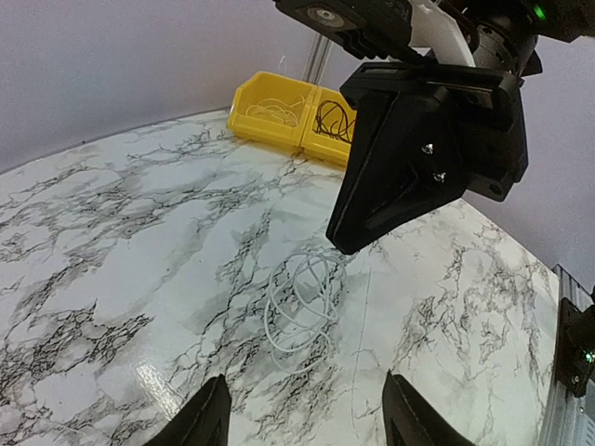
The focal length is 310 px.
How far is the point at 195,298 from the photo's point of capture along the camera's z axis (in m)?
0.270

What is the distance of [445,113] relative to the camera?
0.121 m

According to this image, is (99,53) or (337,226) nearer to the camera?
(337,226)

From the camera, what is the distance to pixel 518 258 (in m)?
0.470

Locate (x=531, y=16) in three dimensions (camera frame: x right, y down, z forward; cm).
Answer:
(14.8, -13.9, 13.4)

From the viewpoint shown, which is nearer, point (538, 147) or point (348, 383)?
point (348, 383)

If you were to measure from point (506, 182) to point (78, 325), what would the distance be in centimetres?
32.3

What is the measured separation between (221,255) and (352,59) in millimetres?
582

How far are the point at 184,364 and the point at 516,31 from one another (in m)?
0.332

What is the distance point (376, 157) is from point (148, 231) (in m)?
0.266

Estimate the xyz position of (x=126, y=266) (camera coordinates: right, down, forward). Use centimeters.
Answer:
(-17.1, 3.6, 27.1)

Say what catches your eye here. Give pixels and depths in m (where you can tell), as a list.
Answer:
- white cable [302,308]
- yellow bin [297,139]: 0.469 m

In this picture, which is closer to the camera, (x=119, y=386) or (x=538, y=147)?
(x=119, y=386)

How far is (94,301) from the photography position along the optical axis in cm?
23.3

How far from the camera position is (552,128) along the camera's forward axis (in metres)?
0.439

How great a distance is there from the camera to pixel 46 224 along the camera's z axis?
0.270 meters

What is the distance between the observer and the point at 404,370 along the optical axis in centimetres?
26.9

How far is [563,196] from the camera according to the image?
1.531 feet
